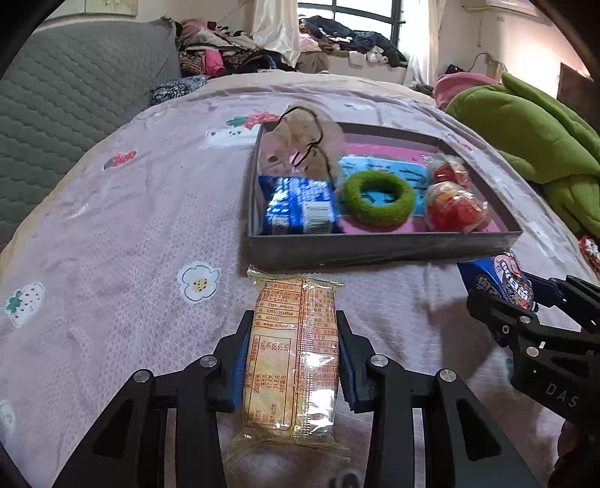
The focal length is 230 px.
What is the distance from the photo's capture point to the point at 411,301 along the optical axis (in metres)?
0.156

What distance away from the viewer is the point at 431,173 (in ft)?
0.736

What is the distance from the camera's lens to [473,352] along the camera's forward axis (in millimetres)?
123

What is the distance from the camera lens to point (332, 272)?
0.568ft

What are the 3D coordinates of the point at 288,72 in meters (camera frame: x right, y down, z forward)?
(-0.045, -1.092, 1.052)

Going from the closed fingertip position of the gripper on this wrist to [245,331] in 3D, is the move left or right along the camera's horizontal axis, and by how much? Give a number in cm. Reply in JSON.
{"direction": "left", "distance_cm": 2.2}

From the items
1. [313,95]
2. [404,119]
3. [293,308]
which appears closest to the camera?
[293,308]

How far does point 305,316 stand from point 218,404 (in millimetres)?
53

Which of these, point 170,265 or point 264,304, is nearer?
point 264,304

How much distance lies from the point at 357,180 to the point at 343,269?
3.64 inches

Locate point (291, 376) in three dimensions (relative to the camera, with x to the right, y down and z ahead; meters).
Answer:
(-0.002, 0.045, 0.079)

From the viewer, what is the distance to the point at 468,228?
15.4 cm

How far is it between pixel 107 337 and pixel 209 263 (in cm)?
10.3

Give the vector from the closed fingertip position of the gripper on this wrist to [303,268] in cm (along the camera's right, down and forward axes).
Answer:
(0.6, -2.6, 4.3)

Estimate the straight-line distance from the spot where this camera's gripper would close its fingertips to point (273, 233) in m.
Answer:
0.064

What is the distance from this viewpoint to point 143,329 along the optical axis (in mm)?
130

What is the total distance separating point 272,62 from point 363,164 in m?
1.742

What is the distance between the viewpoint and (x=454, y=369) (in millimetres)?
117

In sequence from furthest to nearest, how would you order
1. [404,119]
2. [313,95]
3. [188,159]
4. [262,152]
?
[313,95], [404,119], [188,159], [262,152]

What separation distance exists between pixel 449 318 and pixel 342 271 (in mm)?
94

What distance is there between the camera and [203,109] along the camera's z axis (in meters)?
0.431

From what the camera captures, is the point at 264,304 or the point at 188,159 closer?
the point at 264,304

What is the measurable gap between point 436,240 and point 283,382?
157 mm

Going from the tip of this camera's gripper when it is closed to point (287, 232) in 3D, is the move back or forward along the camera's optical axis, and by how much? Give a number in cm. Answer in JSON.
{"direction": "forward", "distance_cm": 3.3}

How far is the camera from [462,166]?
0.201 meters

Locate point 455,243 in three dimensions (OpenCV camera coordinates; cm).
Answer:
(13.8, -1.2, 16.7)

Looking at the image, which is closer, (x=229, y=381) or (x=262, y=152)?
(x=229, y=381)
